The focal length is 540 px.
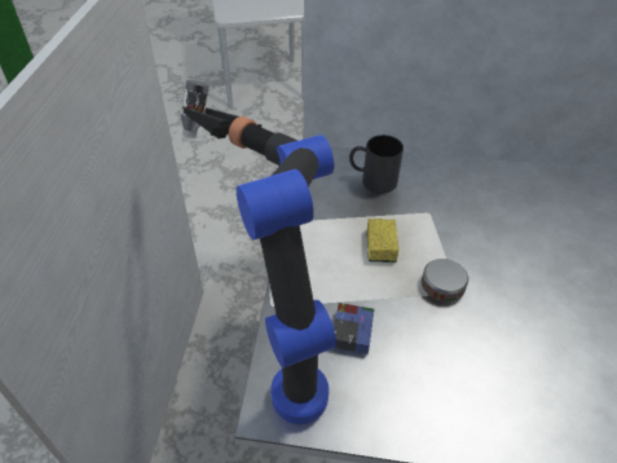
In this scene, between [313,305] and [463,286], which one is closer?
[313,305]

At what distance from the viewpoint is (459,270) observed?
1.058 meters

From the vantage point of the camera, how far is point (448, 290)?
1027 millimetres

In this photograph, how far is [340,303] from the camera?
3.318 feet

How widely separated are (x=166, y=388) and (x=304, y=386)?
921 millimetres

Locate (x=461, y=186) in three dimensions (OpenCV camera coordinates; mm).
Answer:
(354, -104, 1268)

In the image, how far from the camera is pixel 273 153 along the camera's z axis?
935 mm

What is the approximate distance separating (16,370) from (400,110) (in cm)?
109.6

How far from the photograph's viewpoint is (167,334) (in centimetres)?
157.6

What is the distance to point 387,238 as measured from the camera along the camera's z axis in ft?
3.632

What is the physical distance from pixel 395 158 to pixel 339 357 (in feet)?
1.491

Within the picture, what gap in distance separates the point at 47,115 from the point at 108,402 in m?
0.673

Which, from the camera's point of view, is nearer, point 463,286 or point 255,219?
point 255,219

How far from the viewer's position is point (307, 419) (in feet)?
2.866

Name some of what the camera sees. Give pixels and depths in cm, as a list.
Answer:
- can (444, 279): 104.3 cm
- box (353, 327): 97.7 cm
- sponge (382, 241): 110.2 cm
- bottle (195, 104): 104.9 cm

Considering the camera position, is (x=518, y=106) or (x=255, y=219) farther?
(x=518, y=106)

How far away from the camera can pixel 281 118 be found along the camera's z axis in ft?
8.677

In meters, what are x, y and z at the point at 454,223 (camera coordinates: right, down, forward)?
(0.318, -0.019, 1.191)
